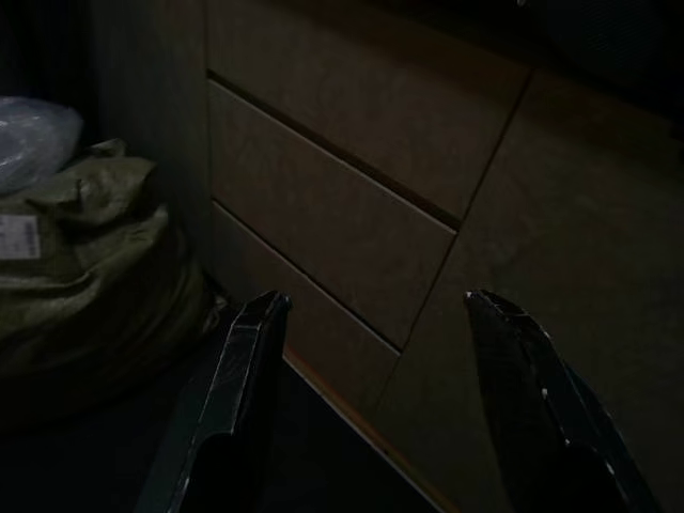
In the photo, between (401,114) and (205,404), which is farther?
(401,114)

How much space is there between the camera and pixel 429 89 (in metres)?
0.442

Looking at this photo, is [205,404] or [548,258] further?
[548,258]

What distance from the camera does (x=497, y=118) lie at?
414mm

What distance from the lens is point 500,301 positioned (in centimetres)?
10.0

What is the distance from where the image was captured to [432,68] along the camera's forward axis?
0.432m

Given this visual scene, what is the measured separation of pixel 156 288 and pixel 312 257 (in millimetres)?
315

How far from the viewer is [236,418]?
0.069 metres

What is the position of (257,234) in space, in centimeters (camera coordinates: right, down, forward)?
(-16.2, -2.5, 77.4)

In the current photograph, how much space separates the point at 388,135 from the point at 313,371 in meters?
0.526

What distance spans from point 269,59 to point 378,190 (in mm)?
230

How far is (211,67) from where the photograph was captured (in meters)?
0.665

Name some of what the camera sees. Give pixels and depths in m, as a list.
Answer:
- drawer fronts (342, 234): 0.619 m

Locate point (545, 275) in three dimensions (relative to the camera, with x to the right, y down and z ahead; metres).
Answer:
(0.206, 0.028, 0.450)

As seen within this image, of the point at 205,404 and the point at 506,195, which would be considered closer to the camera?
the point at 205,404

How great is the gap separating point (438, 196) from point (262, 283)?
0.452 meters

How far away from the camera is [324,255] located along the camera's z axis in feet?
2.186

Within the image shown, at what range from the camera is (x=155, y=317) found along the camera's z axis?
79.2cm
